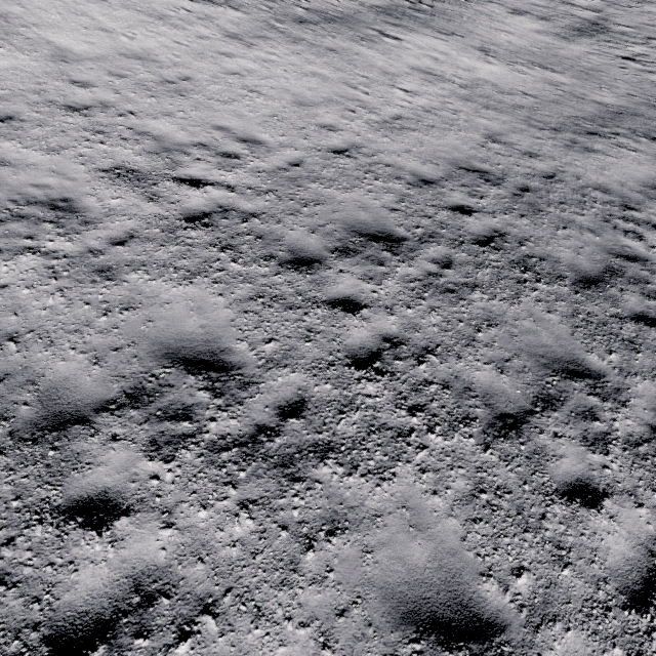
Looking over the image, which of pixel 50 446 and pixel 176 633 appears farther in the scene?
pixel 50 446

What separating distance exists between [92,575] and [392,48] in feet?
53.3

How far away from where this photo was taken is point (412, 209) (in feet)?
23.7

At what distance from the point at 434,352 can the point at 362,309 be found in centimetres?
133

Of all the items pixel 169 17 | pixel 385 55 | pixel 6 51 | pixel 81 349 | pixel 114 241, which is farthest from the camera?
pixel 385 55

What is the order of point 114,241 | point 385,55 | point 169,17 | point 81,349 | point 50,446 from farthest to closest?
point 385,55
point 169,17
point 114,241
point 81,349
point 50,446

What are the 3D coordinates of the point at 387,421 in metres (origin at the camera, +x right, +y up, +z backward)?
(0.81, -1.27, -4.43)

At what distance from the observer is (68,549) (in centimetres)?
323

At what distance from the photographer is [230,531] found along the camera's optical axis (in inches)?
138

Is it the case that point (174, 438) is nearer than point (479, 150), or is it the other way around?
point (174, 438)

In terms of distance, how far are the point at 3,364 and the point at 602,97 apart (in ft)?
64.8

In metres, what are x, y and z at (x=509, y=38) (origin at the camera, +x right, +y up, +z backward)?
(8.44, 13.44, -15.22)

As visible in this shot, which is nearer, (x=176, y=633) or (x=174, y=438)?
(x=176, y=633)

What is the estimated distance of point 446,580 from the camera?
3535 millimetres

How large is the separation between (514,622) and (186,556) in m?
3.46

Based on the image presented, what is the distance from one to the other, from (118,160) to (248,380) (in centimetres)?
550

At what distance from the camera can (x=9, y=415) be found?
381 cm

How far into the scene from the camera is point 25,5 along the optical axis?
28.0 ft

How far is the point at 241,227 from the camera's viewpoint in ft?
20.1

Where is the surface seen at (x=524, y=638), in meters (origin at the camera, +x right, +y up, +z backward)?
(2.01, -3.18, -3.36)

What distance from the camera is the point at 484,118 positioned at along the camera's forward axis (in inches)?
409

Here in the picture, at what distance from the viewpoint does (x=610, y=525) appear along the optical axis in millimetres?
4102

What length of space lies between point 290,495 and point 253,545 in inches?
23.6
